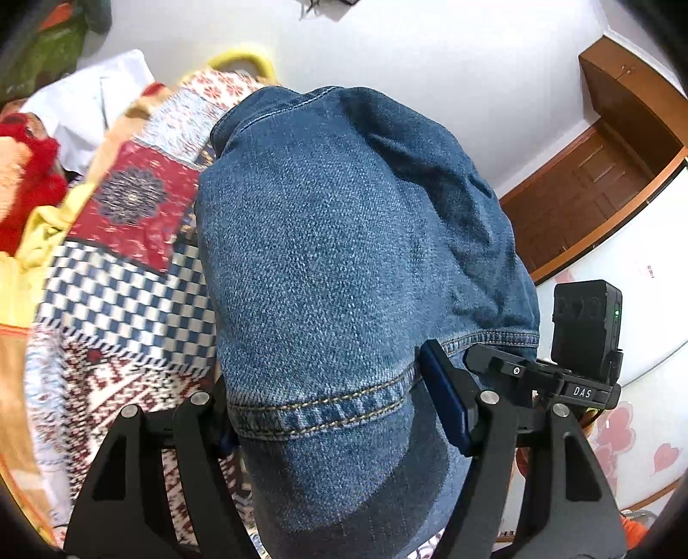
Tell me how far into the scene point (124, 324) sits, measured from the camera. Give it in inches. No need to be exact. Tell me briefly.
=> Relative to the camera, point (124, 324) sits at a depth of 8 in.
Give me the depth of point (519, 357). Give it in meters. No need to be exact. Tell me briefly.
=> From where the picture was taken, point (519, 357) is about 0.14 m away.
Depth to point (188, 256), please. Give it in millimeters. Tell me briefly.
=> The camera sees point (188, 256) at a depth of 281 mm.
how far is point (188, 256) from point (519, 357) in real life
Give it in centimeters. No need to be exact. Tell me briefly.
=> Point (188, 256) lies at a distance from point (519, 357) of about 35 cm.
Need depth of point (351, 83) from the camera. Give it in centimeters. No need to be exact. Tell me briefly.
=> Measured from the camera, point (351, 83) is 112 cm away.
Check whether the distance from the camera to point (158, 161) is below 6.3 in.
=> no
